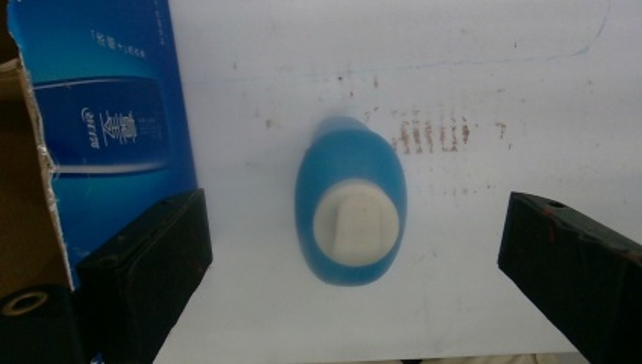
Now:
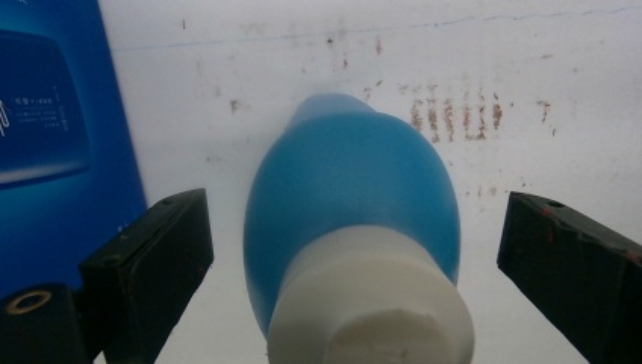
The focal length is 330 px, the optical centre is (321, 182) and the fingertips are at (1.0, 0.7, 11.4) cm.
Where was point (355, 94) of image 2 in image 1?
[357, 117]
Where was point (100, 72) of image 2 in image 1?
[177, 100]
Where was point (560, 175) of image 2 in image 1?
[517, 179]
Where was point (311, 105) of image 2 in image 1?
[326, 124]
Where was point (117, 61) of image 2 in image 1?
[186, 91]
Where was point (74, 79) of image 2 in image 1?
[164, 106]
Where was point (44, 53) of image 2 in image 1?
[151, 89]
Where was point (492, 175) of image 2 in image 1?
[464, 178]
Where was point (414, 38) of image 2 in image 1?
[401, 76]
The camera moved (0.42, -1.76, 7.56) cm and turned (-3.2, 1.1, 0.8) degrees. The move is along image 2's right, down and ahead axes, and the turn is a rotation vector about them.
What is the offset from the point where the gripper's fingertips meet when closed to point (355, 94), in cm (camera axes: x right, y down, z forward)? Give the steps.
Same point in image 1: (357, 117)
Lens distortion: small
With the camera's turn undone = (357, 117) rotated by (3.2, -1.1, -0.8) degrees = (350, 97)
Disparity in x = 350 - 355 = -5 px, too small to triangulate
Depth: about 22.4 cm
Right of the camera = (x - centre x) * depth / focal length = (355 - 321) * 22.4 / 330 = 2.3 cm
Down from the camera = (y - centre y) * depth / focal length = (94 - 182) * 22.4 / 330 = -6.0 cm
From the fingertips = (right, down, depth) - fingertips = (2.3, -6.0, 22.4) - (1.0, 0.7, 11.4) = (1.3, -6.7, 11.0) cm
Would the fingertips close on that exact spot? no
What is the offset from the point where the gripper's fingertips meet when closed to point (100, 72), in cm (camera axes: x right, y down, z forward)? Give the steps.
Same point in image 1: (177, 100)
Lens distortion: small
With the camera's turn undone = (177, 100) rotated by (3.2, -1.1, -0.8) degrees = (166, 81)
Disparity in x = 166 - 100 = 66 px
Pixels from centre = 166 - 321 = -155 px
Depth = (focal length * move right - pixels from centre * move ahead) / disparity = (330 * 0.42 - (-155) * 7.56) / 66 = (138.6 - (-1171.8)) / 66 = 1310.4 / 66 = 19.9 cm
Right of the camera: about -13.5 cm
Down from the camera: about -6.7 cm
From the fingertips = (right, down, depth) - fingertips = (-13.5, -6.7, 19.9) - (1.0, 0.7, 11.4) = (-14.5, -7.4, 8.5) cm
Would the fingertips close on that exact spot? no
